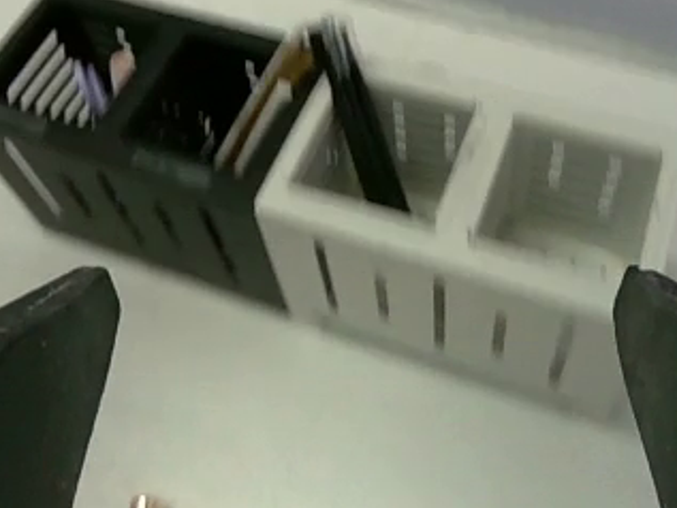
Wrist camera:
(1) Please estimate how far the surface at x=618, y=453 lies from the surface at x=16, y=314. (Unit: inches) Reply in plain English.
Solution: In the real scene, the surface at x=618, y=453 and the surface at x=16, y=314 are separated by 15.8 in, point to point.
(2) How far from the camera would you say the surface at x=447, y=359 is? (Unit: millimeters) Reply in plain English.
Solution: The depth of the surface at x=447, y=359 is 473 mm.
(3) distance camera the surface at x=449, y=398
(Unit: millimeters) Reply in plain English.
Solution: The camera is separated from the surface at x=449, y=398 by 481 mm.
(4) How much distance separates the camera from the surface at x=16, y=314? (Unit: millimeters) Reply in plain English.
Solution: The camera sees the surface at x=16, y=314 at a depth of 119 mm.
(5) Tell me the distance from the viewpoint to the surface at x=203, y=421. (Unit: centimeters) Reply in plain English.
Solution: Along the camera's viewing axis, the surface at x=203, y=421 is 49.0 cm out.
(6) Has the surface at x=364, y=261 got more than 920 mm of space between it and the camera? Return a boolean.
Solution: false
